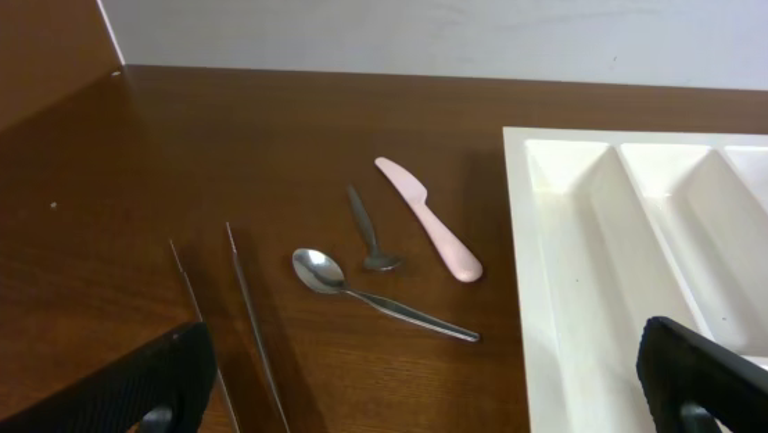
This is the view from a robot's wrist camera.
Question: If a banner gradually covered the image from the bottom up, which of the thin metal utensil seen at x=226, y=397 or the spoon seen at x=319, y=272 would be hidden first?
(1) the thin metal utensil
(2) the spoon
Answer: 1

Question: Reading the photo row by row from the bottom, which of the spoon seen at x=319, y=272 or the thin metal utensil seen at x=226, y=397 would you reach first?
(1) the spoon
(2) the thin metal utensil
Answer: 2

